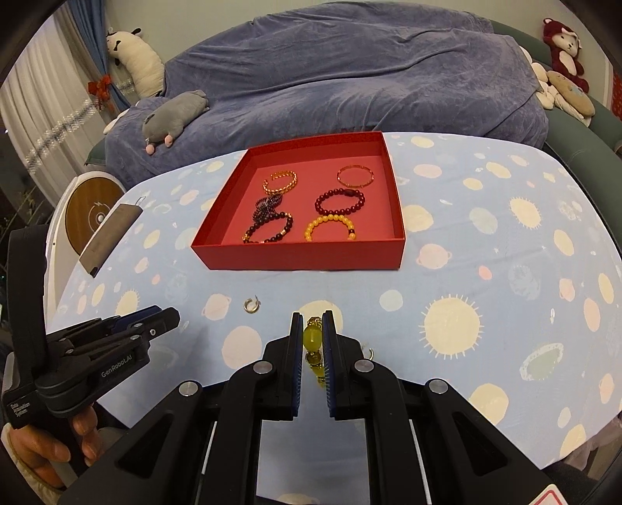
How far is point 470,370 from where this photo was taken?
17.2cm

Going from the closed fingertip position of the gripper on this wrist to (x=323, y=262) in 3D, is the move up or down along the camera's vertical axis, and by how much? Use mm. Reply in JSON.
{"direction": "up", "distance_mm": 36}

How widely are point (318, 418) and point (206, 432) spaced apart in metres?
0.155

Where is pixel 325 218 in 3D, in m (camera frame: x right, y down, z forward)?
(0.016, -0.055, 0.308)

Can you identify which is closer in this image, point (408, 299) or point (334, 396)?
point (334, 396)

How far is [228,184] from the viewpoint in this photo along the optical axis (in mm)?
342

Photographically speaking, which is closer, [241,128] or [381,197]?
[381,197]

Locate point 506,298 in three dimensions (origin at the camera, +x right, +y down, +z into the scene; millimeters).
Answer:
(212, 41, 199)

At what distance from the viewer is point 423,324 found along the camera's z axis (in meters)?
0.212

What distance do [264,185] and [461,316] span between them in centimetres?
34.2

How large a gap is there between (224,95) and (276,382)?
152.2cm

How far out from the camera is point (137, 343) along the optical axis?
4.22 inches

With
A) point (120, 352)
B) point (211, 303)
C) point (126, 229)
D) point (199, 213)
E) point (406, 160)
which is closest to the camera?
point (120, 352)

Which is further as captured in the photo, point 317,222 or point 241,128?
point 241,128

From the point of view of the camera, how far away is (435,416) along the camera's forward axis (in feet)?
0.162

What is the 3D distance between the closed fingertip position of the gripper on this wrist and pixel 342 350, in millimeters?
45

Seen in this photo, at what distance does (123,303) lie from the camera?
307 millimetres

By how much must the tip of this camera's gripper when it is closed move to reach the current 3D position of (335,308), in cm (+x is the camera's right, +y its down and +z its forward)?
(2.2, 1.1, 11.3)

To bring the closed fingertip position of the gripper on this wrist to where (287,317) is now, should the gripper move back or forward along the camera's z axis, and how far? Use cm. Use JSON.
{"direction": "forward", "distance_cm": 11.5}

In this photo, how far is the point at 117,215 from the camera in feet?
1.548

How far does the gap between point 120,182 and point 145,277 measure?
1.143 m

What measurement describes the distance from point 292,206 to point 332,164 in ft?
0.381

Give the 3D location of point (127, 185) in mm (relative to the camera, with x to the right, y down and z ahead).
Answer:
(-1053, -430, 1025)

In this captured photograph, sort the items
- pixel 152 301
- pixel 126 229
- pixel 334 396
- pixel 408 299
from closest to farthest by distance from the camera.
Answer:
pixel 334 396, pixel 408 299, pixel 152 301, pixel 126 229

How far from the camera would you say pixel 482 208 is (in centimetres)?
27.3

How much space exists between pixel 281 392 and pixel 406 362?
0.168 metres

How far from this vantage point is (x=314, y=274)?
0.885ft
